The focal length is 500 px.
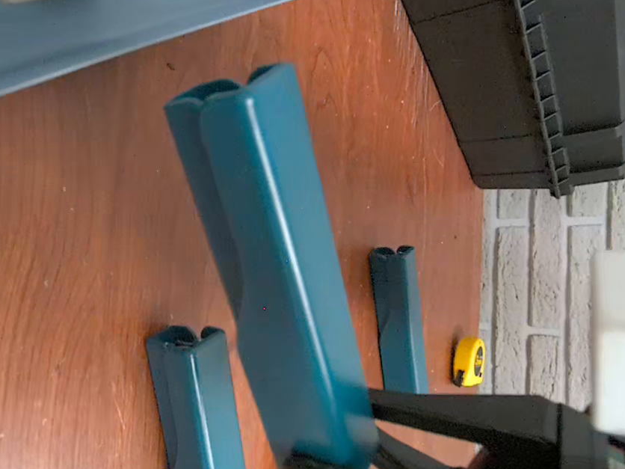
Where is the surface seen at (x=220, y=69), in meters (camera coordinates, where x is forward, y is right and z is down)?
(0.280, -0.053, -0.087)

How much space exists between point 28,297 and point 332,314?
11.7 cm

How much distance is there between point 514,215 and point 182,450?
70.4 centimetres

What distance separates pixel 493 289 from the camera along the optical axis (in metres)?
0.822

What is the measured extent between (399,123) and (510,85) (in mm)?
143

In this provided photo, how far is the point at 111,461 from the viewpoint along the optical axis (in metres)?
0.214

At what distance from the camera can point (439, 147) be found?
61.2 cm

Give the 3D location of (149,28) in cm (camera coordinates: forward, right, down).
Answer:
(23.0, -7.8, -9.1)

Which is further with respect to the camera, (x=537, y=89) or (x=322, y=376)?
(x=537, y=89)

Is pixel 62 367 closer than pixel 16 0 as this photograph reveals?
No

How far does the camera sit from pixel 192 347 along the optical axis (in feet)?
0.701

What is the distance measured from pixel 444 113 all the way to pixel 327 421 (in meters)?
0.522

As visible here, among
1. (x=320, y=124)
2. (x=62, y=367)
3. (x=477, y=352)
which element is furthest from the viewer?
(x=477, y=352)

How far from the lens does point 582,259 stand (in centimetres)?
76.8

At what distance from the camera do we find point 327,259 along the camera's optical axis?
0.163 m

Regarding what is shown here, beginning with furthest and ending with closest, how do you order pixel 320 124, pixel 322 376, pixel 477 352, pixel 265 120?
pixel 477 352 → pixel 320 124 → pixel 322 376 → pixel 265 120

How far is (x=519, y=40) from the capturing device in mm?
506

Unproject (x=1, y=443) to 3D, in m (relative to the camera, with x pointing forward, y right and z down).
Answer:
(0.172, -0.116, 0.073)

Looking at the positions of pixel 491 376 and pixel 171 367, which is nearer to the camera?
pixel 171 367

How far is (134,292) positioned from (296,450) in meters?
0.103

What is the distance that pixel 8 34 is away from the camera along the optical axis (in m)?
0.175

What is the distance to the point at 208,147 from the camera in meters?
0.137

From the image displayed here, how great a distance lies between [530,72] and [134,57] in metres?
0.429
